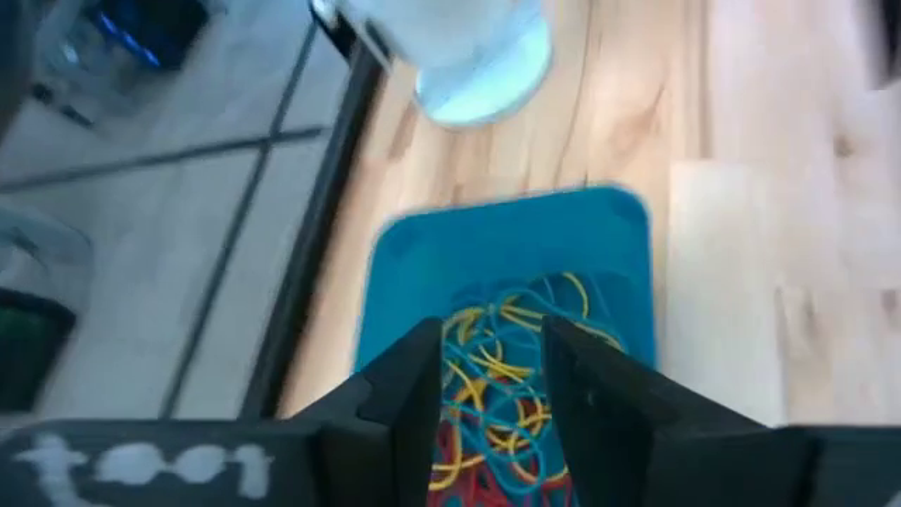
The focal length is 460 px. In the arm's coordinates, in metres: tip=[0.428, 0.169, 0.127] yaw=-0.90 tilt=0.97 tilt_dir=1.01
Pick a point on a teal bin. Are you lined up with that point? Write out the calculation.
Teal bin: pixel (448, 251)
Going straight down, the gripper lands at: (600, 429)
Error right in the image ~ -0.056 m
Error up in the image ~ 0.087 m
Image right, in the arm's axes = (cos(yaw), sin(yaw)) = (cos(-0.90), sin(-0.90)) = (0.622, -0.783)
Image up, in the arm's axes = (-sin(yaw), cos(yaw)) = (0.783, 0.622)
Move = error right * image right + error up * image up = -0.056 * (0.622, -0.783) + 0.087 * (0.783, 0.622) = (0.033, 0.098) m
New position = tip + move = (0.428, 0.169) + (0.033, 0.098) = (0.461, 0.267) m
Distance to move = sqrt(0.033**2 + 0.098**2) = 0.103 m
Lined up (within 0.02 m)? 0.103 >= 0.02, so no
